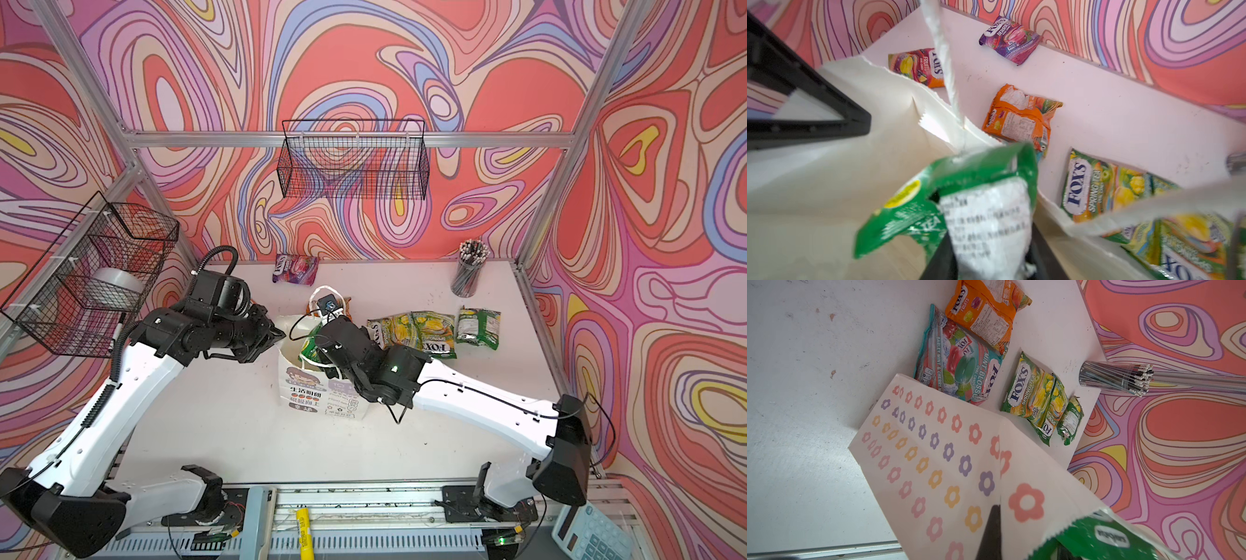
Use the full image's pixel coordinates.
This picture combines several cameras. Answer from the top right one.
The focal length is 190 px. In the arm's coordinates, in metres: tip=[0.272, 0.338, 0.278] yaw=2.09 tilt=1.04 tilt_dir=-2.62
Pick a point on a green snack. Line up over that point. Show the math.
Green snack: pixel (962, 185)
Spot straight below the gripper: (986, 232)
Gap right in the picture: about -0.008 m
Gap up in the picture: about 0.012 m
Picture right, in the arm's axes = (cos(yaw), sin(yaw)) = (cos(2.09), sin(2.09)) = (-0.496, 0.868)
Picture up, in the arm's axes = (-sin(yaw), cos(yaw)) = (-0.868, -0.496)
Move = gap right * picture right + gap up * picture up = -0.008 * (-0.496, 0.868) + 0.012 * (-0.868, -0.496) = (-0.006, -0.013) m
New position = tip + move = (0.272, 0.338) + (-0.006, -0.013) = (0.266, 0.325) m
Distance to move = sqrt((-0.006)^2 + (-0.013)^2) = 0.014 m
Lined up before the move (within 0.02 m)? 0.014 < 0.02, so yes
